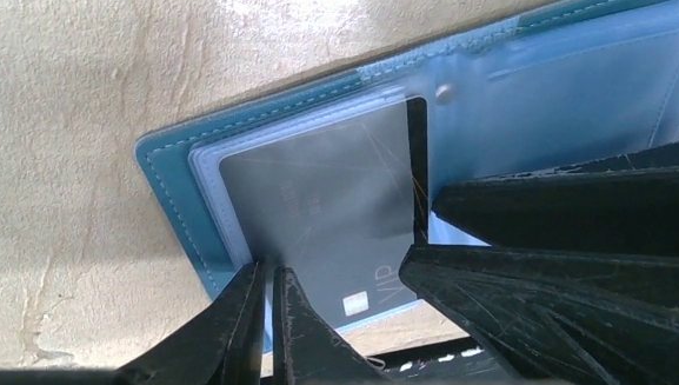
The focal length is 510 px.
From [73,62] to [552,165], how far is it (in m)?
0.14

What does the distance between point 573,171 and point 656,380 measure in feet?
0.19

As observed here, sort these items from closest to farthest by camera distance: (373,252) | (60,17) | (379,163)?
(60,17) → (379,163) → (373,252)

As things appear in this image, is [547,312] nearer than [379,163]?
Yes

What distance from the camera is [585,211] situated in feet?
0.46

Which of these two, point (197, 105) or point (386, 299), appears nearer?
point (197, 105)

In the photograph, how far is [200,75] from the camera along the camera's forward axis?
0.375ft

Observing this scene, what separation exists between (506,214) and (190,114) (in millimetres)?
94

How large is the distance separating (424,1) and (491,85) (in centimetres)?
3.1

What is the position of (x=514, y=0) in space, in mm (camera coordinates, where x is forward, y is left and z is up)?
(131, -44, 48)

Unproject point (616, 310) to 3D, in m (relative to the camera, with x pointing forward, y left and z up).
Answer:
(0.106, -0.055, -0.024)

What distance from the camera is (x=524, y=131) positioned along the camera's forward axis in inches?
5.95

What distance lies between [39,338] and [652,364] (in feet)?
0.53

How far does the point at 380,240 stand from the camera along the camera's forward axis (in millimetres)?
160

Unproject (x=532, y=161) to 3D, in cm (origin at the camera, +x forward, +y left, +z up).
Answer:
(16.0, -5.8, 0.9)

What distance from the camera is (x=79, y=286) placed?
5.57 inches

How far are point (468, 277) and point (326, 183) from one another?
0.146 ft

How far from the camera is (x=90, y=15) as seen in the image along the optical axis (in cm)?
9.8

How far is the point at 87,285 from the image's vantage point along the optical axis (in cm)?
14.2

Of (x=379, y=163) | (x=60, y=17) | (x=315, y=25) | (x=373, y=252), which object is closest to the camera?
(x=60, y=17)

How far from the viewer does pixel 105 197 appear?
12.6 centimetres

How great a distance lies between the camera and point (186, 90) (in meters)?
0.12

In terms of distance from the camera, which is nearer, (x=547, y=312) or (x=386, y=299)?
(x=547, y=312)
